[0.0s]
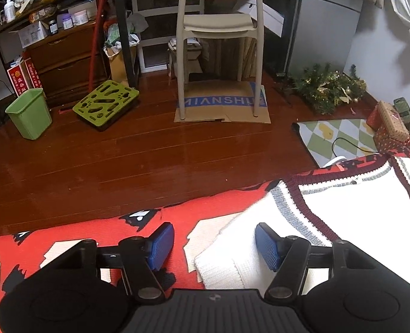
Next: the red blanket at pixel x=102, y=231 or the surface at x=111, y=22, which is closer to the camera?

the red blanket at pixel x=102, y=231

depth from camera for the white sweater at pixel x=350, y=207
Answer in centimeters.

17.2 centimetres

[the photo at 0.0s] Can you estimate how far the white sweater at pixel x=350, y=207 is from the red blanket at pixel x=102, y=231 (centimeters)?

22.0 centimetres

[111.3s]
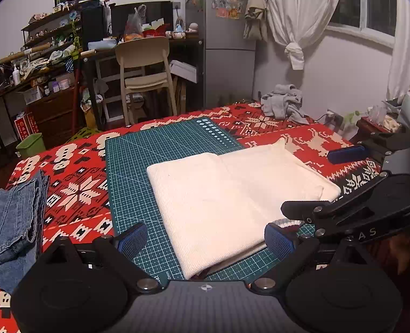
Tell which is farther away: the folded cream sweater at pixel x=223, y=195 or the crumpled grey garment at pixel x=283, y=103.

the crumpled grey garment

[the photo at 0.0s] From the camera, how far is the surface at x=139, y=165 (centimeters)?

89.1 centimetres

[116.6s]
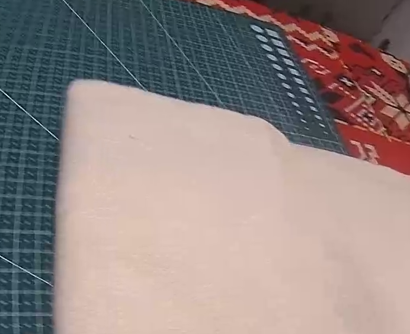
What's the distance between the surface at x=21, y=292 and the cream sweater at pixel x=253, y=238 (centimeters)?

10.8 centimetres

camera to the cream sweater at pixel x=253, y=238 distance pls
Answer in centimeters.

20.4 centimetres

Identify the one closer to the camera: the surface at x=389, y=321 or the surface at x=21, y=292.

the surface at x=21, y=292

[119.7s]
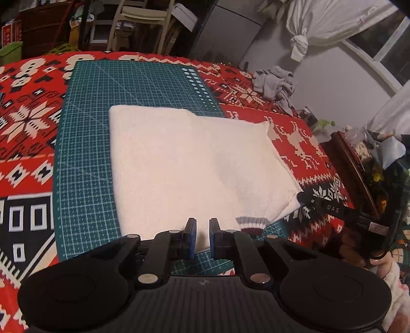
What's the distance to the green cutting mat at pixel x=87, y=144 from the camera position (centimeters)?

21.6 centimetres

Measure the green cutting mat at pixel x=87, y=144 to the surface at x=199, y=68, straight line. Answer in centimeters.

37.6 centimetres

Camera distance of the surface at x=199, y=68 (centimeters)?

45.6 centimetres

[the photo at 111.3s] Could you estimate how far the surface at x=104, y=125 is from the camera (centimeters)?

165.9 centimetres

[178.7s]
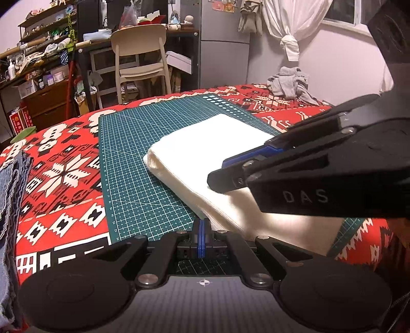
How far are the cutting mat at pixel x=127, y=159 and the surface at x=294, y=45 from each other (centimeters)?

145.2 centimetres

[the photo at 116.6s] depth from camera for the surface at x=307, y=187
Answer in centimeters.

26.1 centimetres

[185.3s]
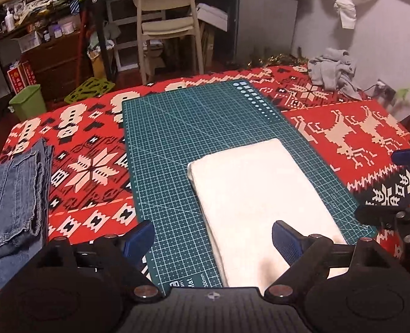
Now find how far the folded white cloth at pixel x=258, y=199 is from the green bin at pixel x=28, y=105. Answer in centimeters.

166.1 centimetres

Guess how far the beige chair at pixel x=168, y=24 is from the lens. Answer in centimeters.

119.3 centimetres

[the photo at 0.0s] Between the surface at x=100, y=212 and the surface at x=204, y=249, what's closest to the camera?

the surface at x=204, y=249

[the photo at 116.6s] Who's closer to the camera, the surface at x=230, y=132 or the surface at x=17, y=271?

the surface at x=17, y=271

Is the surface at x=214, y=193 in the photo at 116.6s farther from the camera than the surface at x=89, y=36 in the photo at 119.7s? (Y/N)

N

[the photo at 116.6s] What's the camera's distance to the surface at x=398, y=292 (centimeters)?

23.3 centimetres

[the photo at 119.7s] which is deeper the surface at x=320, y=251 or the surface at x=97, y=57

the surface at x=97, y=57

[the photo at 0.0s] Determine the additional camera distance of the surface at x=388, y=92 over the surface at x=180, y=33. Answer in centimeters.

28.4 centimetres

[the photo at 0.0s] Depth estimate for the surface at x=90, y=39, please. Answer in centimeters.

96.7 centimetres

